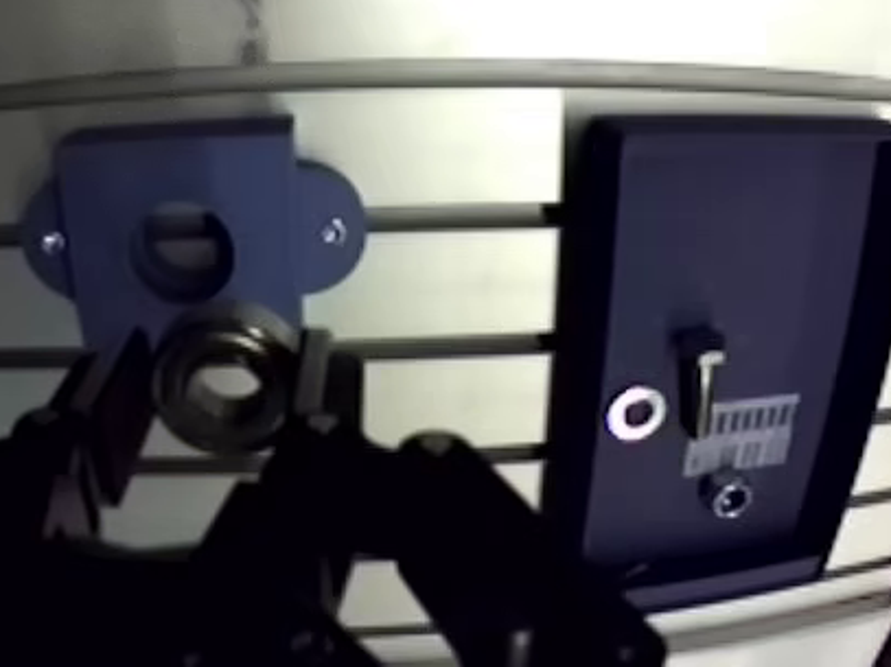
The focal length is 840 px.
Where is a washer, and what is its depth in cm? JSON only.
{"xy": [635, 416], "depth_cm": 31.3}
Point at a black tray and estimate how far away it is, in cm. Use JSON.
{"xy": [839, 217], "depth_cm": 28.6}
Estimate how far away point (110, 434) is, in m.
0.145
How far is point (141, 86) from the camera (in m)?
0.268
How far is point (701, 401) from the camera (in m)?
0.300
